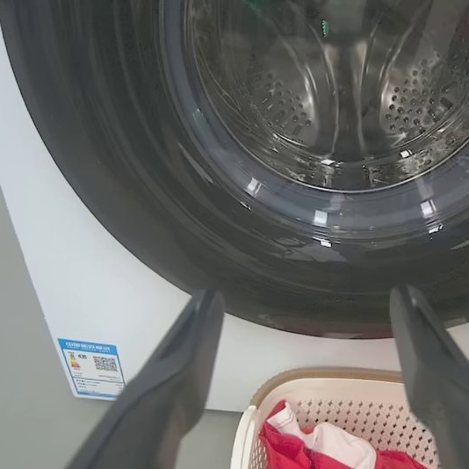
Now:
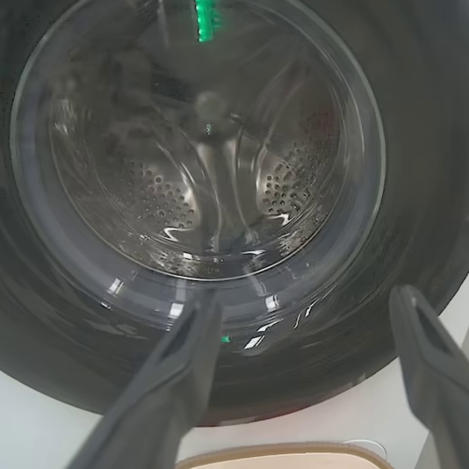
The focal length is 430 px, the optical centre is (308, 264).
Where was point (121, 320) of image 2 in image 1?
[249, 219]
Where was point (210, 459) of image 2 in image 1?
[311, 374]
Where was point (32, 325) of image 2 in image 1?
[166, 215]
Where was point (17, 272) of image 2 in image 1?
[155, 158]
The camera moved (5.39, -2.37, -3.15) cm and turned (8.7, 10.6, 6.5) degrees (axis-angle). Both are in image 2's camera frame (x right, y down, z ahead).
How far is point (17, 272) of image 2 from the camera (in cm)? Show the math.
Match in image 1: (155, 158)
Lens distortion: too large to triangulate
Depth by eye ≈ 35.9 cm
